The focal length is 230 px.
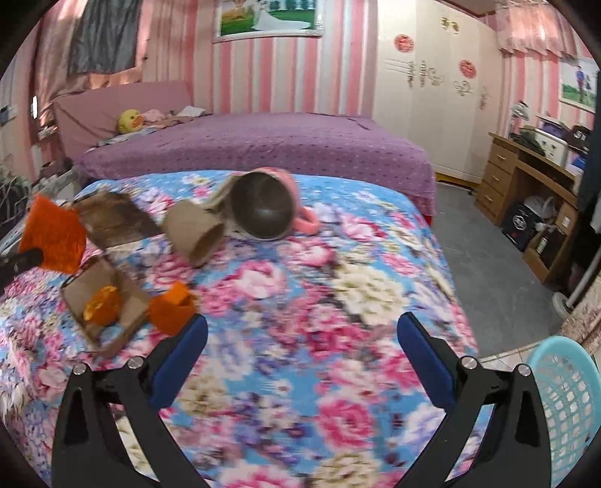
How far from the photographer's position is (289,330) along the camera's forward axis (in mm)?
165

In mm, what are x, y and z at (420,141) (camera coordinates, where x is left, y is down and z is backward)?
(-1208, -1063, -1950)

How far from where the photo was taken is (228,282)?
0.654 ft

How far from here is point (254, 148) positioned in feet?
2.813

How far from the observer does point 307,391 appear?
0.125 m

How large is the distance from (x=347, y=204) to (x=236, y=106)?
9.304 ft

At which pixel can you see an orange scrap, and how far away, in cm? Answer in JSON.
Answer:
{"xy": [171, 306], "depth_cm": 13.9}

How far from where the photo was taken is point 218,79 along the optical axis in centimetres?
219.4

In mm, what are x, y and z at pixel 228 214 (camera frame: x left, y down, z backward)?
(82, -36, -251)

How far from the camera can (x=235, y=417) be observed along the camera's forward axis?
107mm

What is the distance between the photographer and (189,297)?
0.521ft

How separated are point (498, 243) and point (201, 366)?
184.7 centimetres

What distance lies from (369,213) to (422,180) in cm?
72.9

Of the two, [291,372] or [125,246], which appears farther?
[125,246]

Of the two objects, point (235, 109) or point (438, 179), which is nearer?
point (438, 179)

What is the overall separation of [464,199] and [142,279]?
7.968ft

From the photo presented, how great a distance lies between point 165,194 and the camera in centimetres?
33.5

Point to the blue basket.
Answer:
(567,405)
